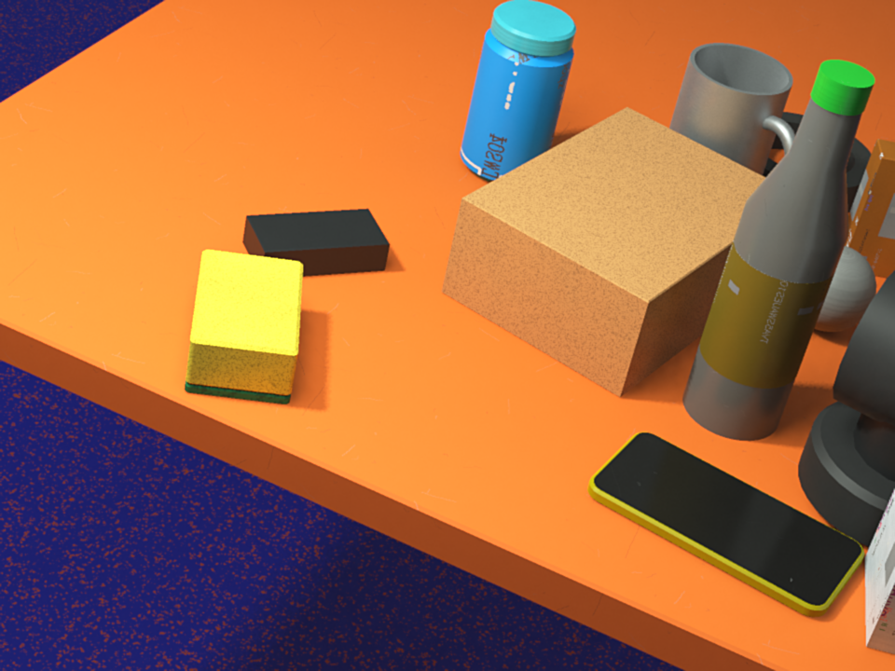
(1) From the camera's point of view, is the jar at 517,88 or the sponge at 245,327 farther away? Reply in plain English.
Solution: The jar, by depth.
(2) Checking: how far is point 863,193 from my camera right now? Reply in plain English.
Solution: The camera is 1.23 m from point 863,193.
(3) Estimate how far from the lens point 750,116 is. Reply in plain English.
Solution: Maybe 1.20 m.
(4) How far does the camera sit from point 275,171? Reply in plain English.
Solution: About 1.23 m.
